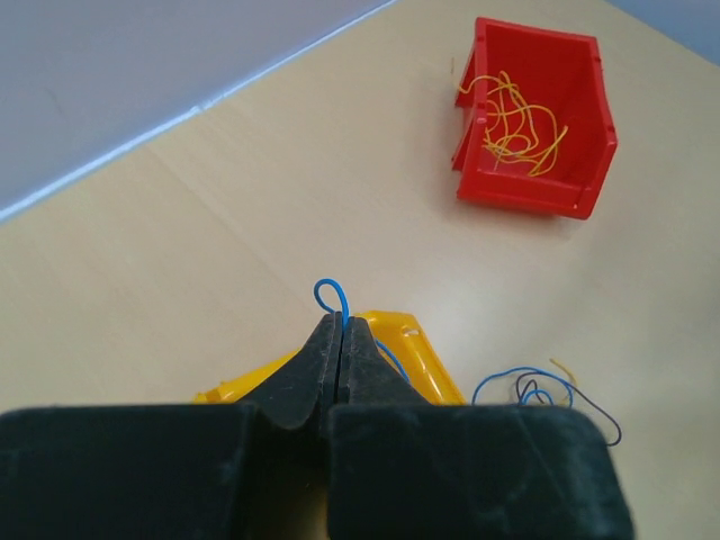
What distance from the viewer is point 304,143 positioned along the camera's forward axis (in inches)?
16.87

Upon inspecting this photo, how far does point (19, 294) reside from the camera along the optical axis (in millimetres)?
334

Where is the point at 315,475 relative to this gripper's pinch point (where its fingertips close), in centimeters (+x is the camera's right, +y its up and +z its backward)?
(0.0, -1.0, 9.2)

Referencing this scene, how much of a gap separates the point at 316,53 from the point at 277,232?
0.24 metres

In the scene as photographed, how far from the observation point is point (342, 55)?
1.613ft

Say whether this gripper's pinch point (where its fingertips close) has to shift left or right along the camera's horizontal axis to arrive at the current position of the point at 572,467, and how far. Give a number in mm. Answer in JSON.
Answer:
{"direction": "right", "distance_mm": 21}

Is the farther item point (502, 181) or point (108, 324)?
point (502, 181)

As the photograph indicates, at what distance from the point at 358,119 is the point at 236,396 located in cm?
31.3

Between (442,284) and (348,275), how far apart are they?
0.264 feet

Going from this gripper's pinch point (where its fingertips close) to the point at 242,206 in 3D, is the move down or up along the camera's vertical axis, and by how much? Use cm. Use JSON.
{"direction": "up", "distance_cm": 7.8}

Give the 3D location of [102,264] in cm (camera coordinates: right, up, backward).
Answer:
(-20.9, 0.9, -35.1)

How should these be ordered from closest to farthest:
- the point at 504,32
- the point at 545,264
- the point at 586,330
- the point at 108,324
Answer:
the point at 108,324, the point at 586,330, the point at 545,264, the point at 504,32

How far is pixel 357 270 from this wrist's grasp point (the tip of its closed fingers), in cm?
22.4

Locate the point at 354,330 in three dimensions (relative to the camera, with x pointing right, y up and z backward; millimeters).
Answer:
(-2, -16, -127)

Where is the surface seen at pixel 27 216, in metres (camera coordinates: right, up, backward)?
(-0.280, 0.050, -0.364)

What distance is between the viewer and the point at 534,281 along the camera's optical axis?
1.260 ft

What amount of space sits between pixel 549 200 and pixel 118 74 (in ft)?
1.25

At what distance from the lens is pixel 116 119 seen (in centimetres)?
38.7

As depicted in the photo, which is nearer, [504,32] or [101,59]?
[101,59]

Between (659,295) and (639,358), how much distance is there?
0.07 meters

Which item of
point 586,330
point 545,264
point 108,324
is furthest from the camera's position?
point 545,264

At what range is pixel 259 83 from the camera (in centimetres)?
45.9

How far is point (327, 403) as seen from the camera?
0.08 meters

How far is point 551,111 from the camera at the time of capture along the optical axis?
459 millimetres

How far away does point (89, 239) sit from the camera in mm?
360

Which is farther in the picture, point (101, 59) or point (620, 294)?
point (620, 294)

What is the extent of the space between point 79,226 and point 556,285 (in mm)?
410
